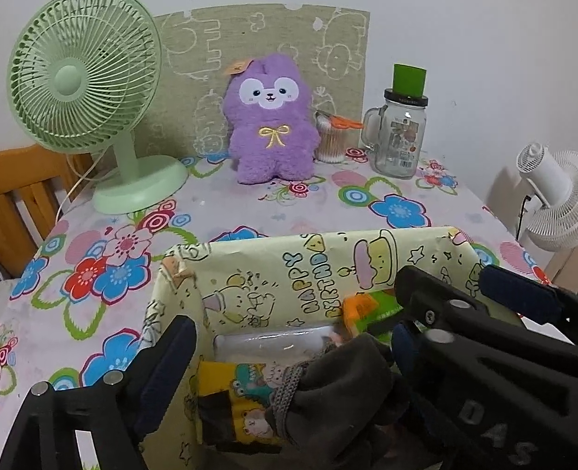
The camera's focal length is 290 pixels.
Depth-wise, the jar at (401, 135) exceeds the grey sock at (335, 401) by 31 cm.
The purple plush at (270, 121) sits 39 cm from the camera.
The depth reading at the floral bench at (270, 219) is 35 cm.
